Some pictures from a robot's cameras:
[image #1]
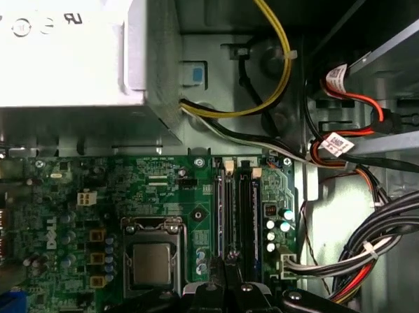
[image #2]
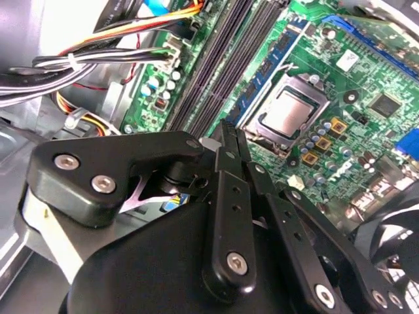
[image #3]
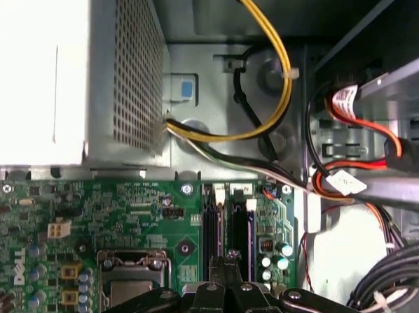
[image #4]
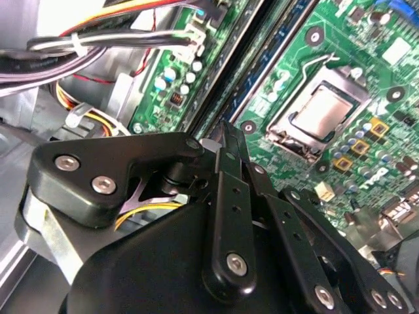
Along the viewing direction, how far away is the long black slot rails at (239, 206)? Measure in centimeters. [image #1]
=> 22.3 cm.
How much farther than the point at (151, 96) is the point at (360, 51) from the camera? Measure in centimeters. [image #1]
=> 6.6 cm.
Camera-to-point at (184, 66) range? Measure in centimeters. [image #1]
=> 24.6 cm.
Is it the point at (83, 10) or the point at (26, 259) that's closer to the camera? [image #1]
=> The point at (83, 10).
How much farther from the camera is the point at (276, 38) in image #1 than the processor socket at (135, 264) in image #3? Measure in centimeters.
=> 5.0 cm.
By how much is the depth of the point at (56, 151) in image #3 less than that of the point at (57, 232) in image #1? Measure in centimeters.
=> 16.3 cm.
